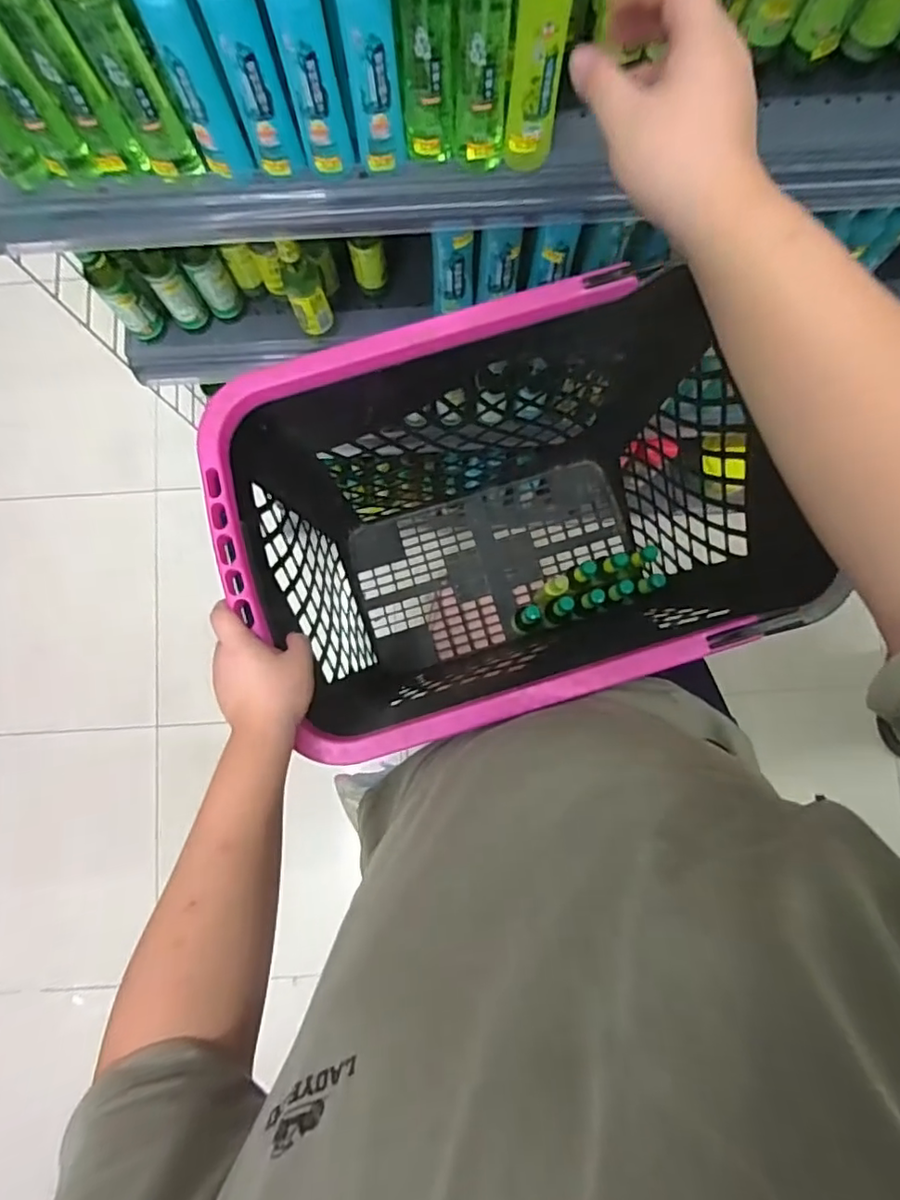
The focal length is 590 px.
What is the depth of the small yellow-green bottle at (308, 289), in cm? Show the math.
Endpoints: (294, 241), (317, 338)
True size ≈ 10.6 cm
Apparent size = √((317 - 294)² + (338 - 241)²) = 100 px
Distance = focal length · true size / apparent size = 590 · 10.6 / 100 = 62.5 cm
